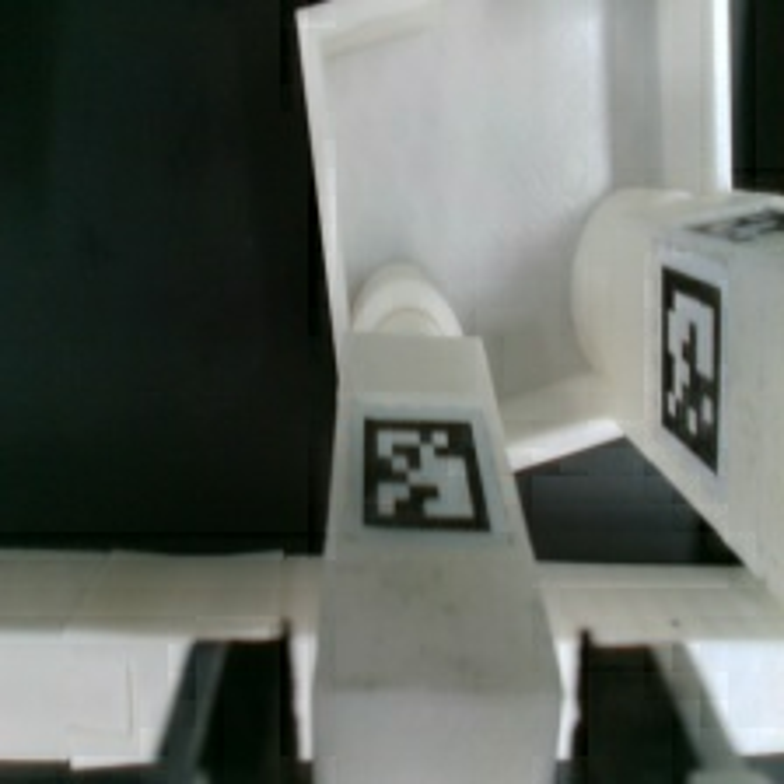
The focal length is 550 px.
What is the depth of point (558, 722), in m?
0.066
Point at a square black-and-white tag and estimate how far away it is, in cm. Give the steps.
Pixel: (421, 474)
Edge pixels: (365, 476), (481, 476)
Apparent span = 481 - 365 = 116 px
Real span ≈ 1.9 cm
Distance from the camera = focal length × real span / apparent span = 550 × 1.9 / 116 = 9.0 cm
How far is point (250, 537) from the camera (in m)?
0.168
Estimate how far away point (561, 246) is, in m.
0.165
